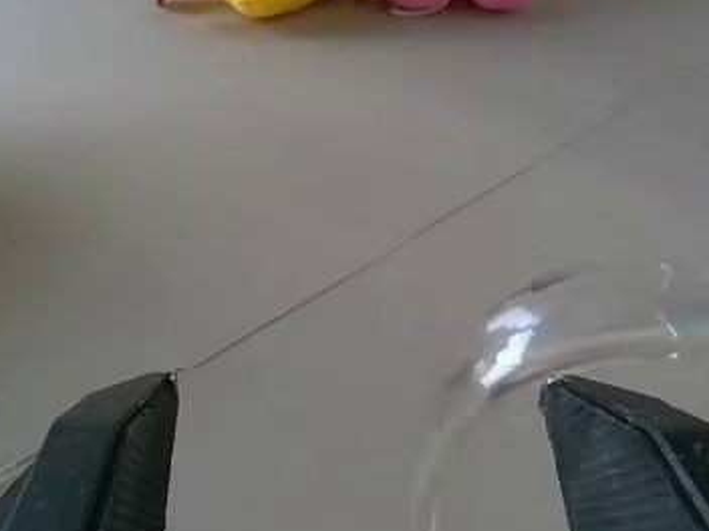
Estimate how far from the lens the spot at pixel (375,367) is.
0.197m
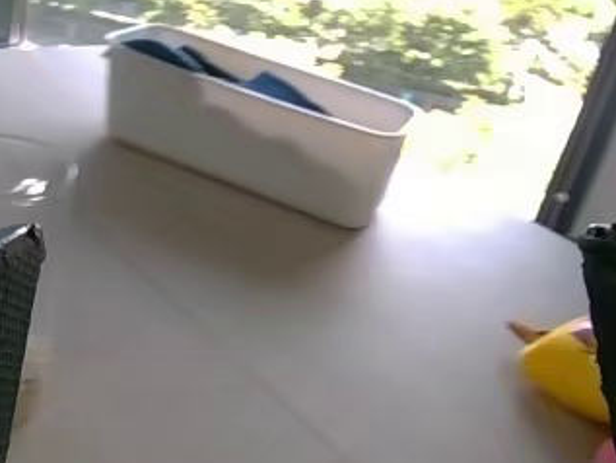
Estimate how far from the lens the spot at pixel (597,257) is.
0.098m
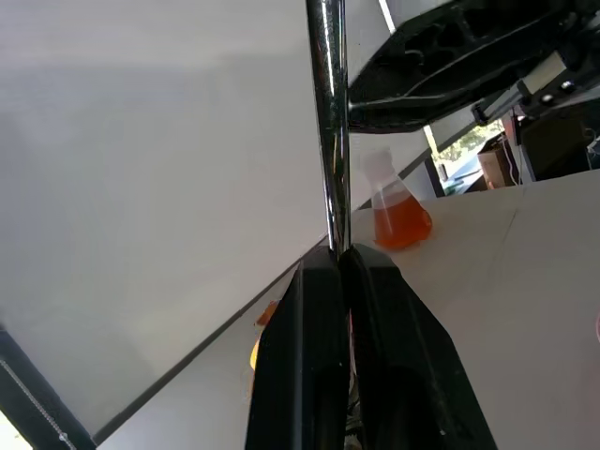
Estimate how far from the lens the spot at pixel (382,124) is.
0.115m
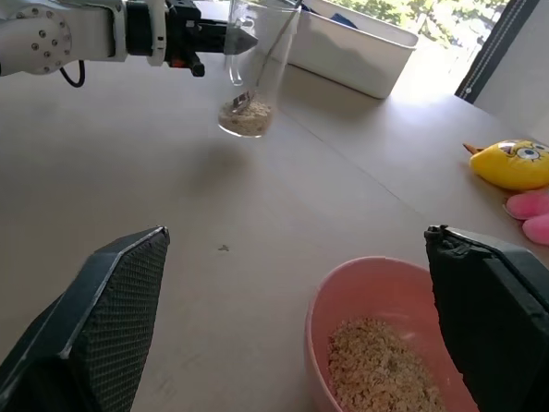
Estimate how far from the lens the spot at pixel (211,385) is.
0.205m
